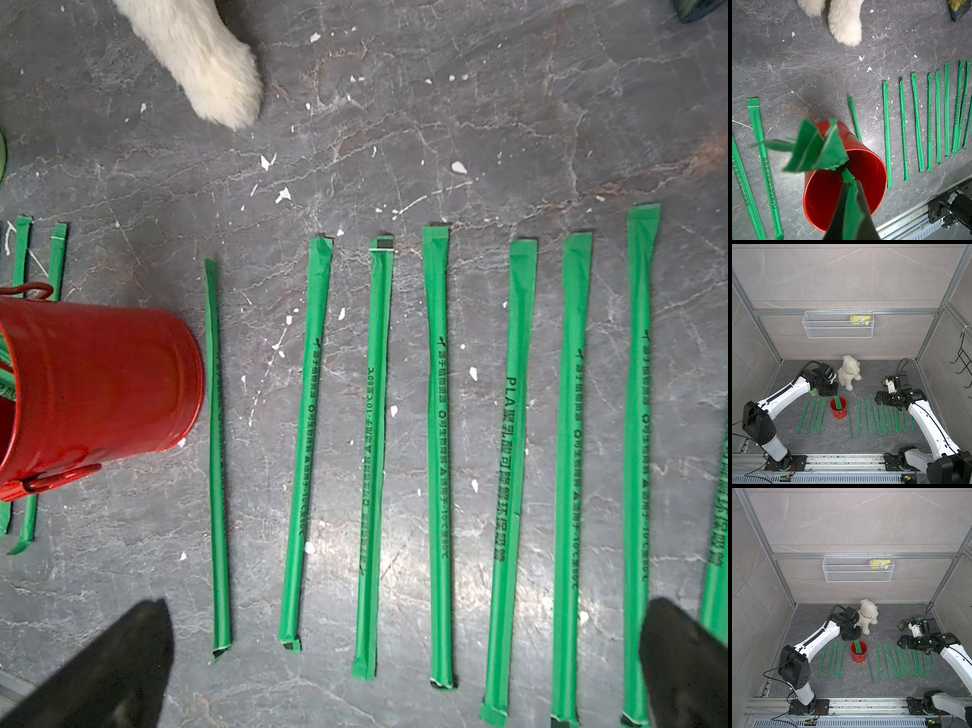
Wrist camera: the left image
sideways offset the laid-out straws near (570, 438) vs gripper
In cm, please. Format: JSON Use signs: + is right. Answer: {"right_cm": 8}
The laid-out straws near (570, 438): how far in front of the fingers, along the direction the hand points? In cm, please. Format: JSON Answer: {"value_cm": 14}
